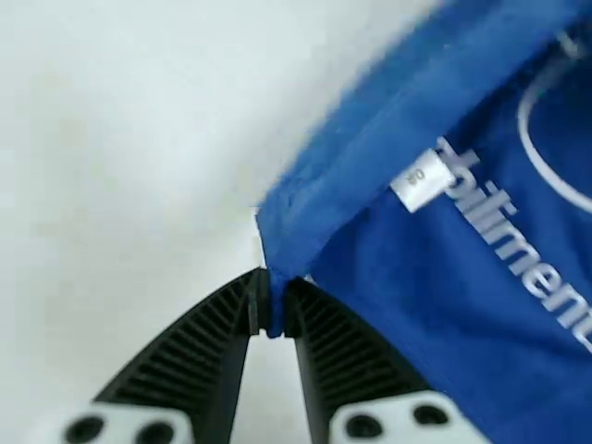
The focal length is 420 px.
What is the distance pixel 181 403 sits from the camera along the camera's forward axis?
81mm

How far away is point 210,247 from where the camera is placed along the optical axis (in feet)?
0.732

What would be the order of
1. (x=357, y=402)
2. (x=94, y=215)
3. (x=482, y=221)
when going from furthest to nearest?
1. (x=94, y=215)
2. (x=482, y=221)
3. (x=357, y=402)

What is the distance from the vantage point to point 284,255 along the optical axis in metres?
0.126

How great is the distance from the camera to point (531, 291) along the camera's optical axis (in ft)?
0.619

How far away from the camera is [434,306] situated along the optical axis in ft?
0.650

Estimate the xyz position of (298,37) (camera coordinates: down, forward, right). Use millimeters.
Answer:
(-87, 198, 1)

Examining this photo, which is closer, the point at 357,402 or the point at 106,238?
the point at 357,402

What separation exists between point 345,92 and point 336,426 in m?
0.156

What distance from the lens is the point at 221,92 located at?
21.1 centimetres

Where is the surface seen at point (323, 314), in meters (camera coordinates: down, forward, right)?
(0.024, 0.108, 0.007)

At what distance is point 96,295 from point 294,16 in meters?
0.187

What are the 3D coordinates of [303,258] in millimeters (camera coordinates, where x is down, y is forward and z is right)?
(11, 126, 2)

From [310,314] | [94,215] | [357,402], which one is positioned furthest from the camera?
[94,215]

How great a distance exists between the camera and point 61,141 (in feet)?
0.778

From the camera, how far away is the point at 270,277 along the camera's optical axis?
0.128 metres

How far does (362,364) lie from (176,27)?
19.2cm

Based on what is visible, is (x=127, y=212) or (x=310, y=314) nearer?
(x=310, y=314)

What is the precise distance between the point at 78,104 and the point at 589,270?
0.878ft

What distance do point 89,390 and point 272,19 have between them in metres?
0.235

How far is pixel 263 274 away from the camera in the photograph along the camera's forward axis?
0.424 ft

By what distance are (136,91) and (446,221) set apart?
17.1cm
